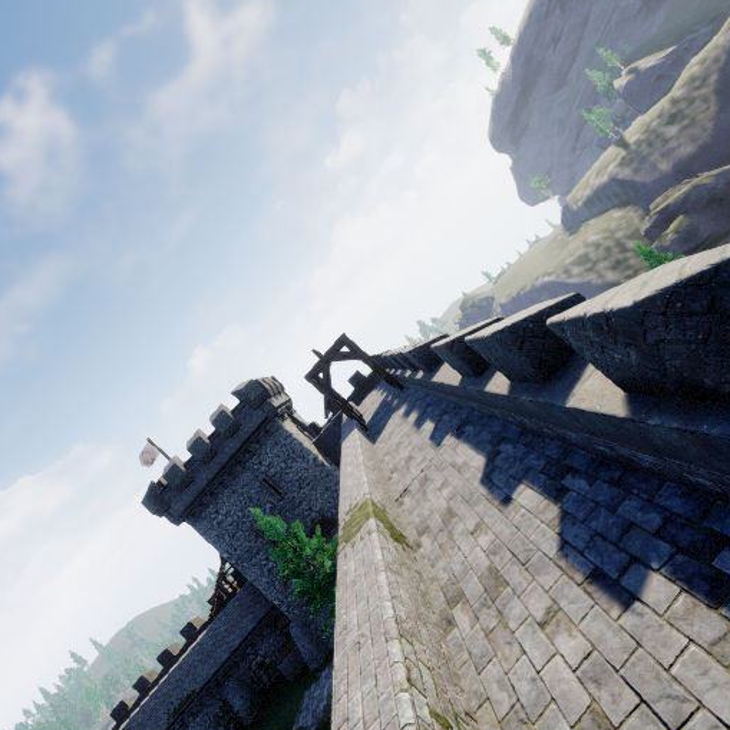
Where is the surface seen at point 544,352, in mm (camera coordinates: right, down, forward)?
(2346, -184, 6184)

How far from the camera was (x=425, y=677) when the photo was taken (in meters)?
4.62

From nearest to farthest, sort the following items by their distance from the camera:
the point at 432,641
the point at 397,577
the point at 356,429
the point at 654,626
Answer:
the point at 654,626 < the point at 432,641 < the point at 397,577 < the point at 356,429

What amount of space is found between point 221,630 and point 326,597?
17.3m

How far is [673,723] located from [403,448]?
11.8 meters

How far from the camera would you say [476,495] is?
8229 millimetres

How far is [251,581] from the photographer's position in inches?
1340

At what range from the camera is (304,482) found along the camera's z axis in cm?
3410

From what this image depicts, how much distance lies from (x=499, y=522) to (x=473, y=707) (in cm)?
252

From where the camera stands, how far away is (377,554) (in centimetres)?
696

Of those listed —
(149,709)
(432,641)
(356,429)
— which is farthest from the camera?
(149,709)

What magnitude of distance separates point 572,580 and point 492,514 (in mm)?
2281

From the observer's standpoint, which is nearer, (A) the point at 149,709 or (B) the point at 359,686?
(B) the point at 359,686

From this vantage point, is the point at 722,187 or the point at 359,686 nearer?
the point at 359,686

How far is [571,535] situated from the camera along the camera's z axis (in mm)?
5499

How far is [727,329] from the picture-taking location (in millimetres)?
3182

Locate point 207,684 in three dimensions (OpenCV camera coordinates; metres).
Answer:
(-12.37, 24.77, 36.95)

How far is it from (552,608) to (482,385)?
4251 millimetres

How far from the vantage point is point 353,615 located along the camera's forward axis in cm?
606

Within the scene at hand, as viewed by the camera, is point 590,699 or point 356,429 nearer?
point 590,699

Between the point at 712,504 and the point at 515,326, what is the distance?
275cm

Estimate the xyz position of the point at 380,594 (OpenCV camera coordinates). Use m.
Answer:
(0.18, 2.79, 5.85)

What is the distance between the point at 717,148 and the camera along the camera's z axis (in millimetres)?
78798
